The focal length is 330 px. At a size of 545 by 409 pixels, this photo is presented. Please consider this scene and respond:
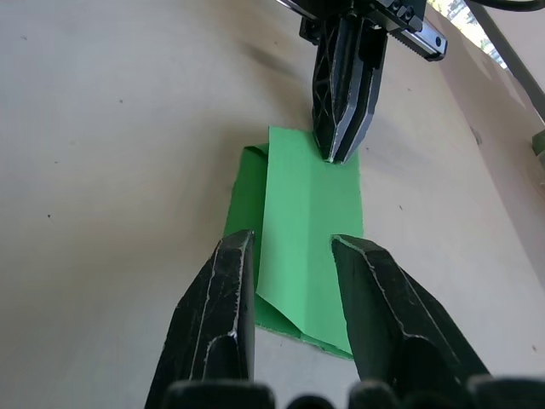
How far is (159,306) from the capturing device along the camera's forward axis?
0.09 meters

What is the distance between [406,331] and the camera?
0.06 metres

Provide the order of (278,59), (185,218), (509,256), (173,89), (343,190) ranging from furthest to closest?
(509,256)
(278,59)
(343,190)
(173,89)
(185,218)

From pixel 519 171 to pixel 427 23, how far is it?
0.27m

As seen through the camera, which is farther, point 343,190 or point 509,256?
point 509,256

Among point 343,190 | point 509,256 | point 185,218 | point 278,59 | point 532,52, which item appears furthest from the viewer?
point 532,52

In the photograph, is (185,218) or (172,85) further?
(172,85)

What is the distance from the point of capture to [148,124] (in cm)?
12.1

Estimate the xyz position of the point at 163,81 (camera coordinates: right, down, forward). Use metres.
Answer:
(-0.045, -0.049, 0.135)

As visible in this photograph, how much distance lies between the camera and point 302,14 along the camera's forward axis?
6.60 inches

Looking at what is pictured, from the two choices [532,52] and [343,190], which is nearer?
[343,190]

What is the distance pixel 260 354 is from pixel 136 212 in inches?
2.29

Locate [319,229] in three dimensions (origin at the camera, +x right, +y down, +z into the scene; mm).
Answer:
(20, 12, 145)

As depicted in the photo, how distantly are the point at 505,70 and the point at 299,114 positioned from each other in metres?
0.61

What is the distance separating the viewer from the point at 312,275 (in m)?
0.13

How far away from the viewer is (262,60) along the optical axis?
7.31 inches

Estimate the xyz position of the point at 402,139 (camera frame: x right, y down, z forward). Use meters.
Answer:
(0.091, -0.044, 0.233)

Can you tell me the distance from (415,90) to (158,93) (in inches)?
9.67

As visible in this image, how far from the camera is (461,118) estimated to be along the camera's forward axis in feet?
1.10

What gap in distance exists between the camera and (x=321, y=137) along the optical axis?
0.17 metres

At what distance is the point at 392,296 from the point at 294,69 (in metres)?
0.17

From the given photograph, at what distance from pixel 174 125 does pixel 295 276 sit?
74 millimetres

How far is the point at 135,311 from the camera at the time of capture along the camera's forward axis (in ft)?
0.29
